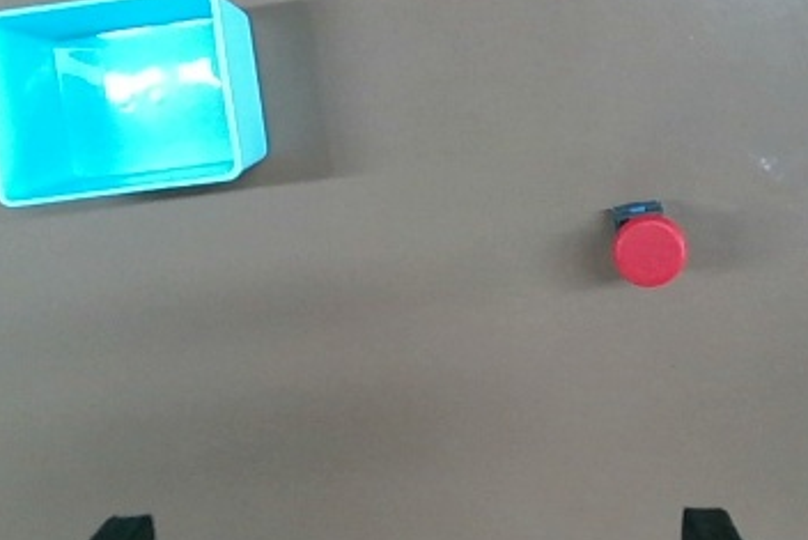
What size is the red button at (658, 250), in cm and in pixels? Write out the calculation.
Actual size ≈ 3.7 cm
Edges: (614, 250), (685, 250)
Apparent size = 685 - 614 = 71 px
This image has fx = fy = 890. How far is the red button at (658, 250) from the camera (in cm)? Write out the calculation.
Depth = focal length · actual size / apparent size = 890 · 3.7 / 71 = 46.4 cm
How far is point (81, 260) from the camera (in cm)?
57.5
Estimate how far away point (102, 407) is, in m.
0.58
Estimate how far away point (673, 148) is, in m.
0.54
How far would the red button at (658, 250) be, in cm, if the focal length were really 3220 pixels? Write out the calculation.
Depth = focal length · actual size / apparent size = 3220 · 3.7 / 71 = 167.8 cm
